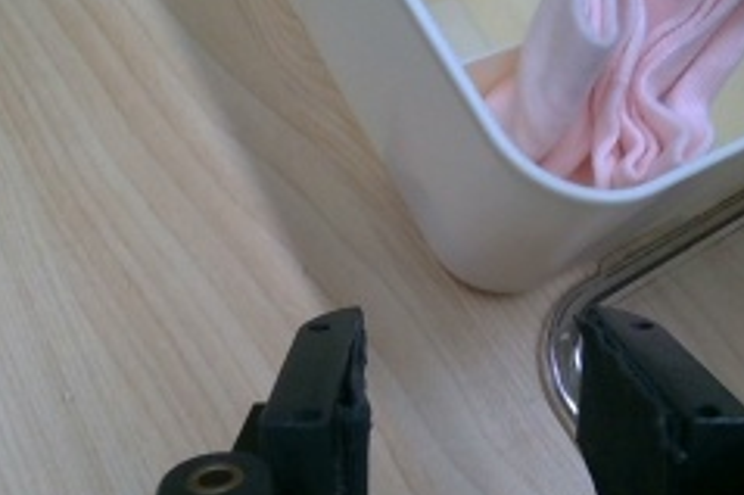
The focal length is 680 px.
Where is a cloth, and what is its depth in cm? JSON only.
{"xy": [627, 60], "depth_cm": 16.3}
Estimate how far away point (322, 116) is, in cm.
22.3
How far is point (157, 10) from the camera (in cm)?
22.3
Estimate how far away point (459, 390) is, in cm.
20.2
